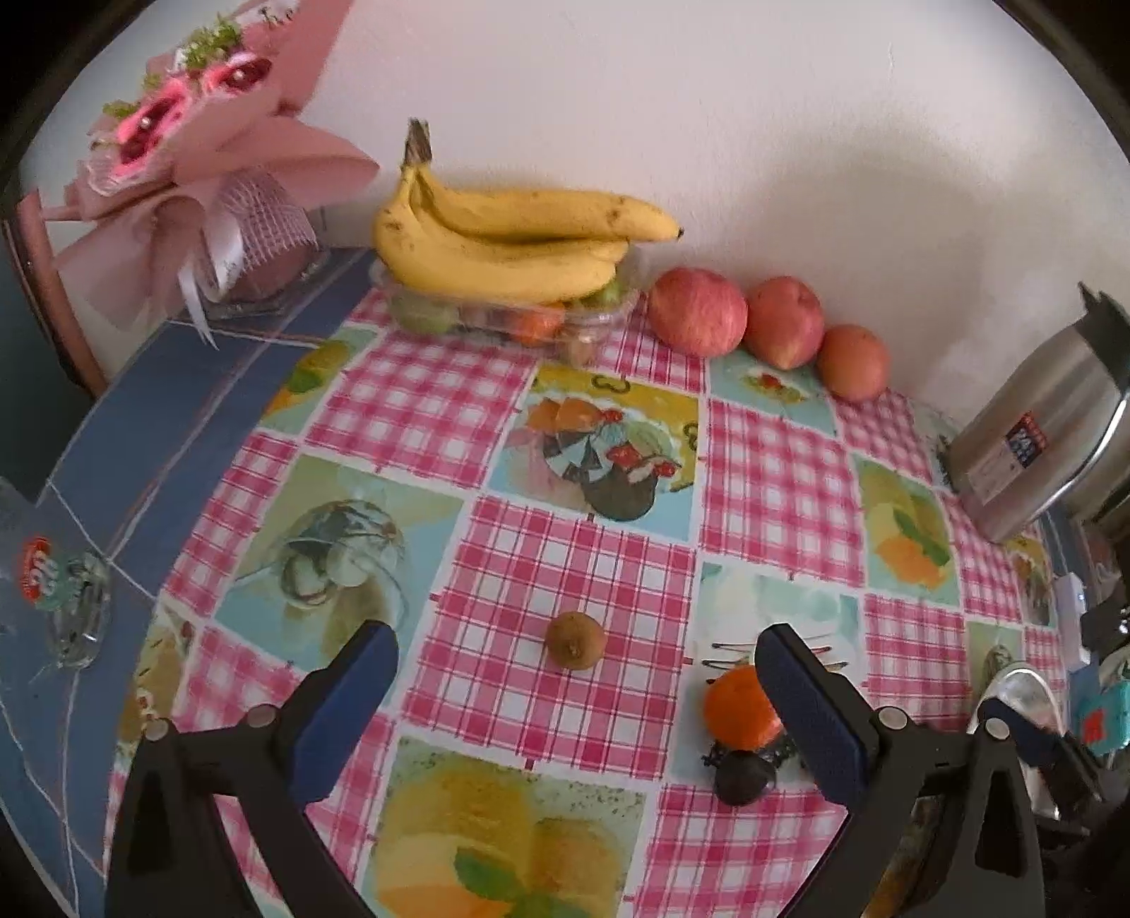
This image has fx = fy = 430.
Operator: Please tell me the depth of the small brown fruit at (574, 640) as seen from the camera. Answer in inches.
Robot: Around 6.9 inches
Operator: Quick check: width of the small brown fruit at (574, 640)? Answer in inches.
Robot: Around 1.0 inches
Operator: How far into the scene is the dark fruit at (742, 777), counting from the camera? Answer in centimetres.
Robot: Around 15.1 centimetres
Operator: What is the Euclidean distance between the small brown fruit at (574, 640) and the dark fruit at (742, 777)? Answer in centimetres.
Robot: Around 10.0 centimetres
